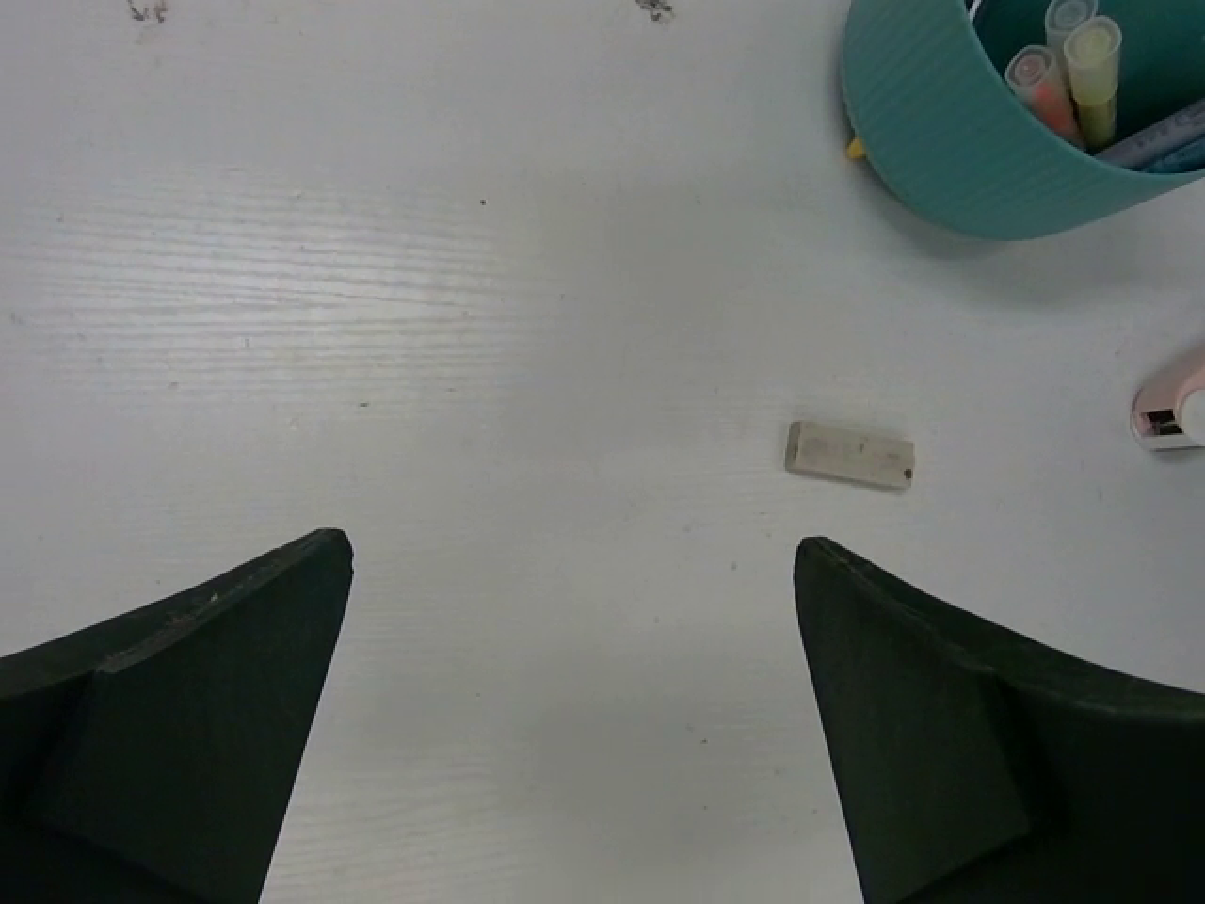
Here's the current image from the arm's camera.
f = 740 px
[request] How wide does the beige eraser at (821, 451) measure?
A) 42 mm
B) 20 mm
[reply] B) 20 mm
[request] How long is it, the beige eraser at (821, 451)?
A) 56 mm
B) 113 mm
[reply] A) 56 mm
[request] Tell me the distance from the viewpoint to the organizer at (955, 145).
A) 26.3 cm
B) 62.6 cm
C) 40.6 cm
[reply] A) 26.3 cm
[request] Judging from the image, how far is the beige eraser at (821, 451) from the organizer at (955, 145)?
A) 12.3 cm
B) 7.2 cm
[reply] A) 12.3 cm
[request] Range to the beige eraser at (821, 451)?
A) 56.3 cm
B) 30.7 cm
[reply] B) 30.7 cm
